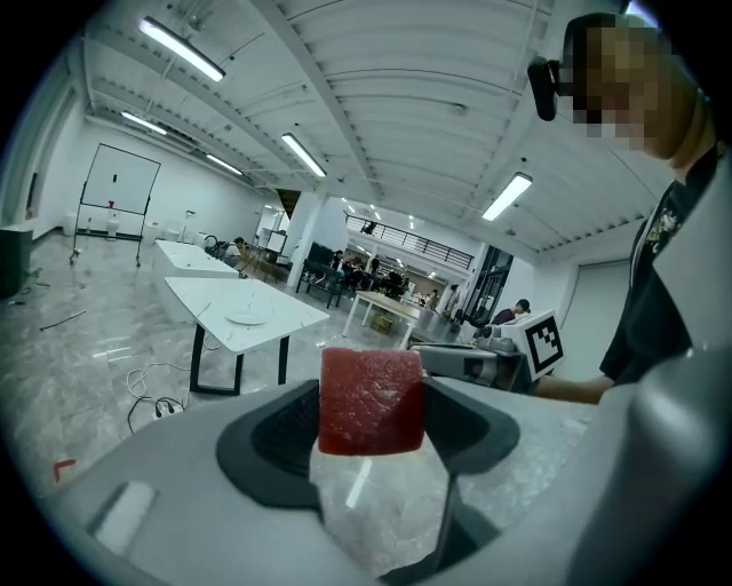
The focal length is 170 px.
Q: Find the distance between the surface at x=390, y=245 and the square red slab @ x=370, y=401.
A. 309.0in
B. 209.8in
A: B.
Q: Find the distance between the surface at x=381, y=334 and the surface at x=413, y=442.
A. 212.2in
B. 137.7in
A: B.
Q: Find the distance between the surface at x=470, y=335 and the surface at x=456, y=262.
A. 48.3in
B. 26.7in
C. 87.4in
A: C.
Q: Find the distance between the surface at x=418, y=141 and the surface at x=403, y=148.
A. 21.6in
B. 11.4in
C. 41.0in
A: B.
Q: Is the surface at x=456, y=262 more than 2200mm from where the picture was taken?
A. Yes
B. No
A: A.
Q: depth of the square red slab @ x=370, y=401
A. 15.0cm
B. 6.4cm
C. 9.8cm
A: C.
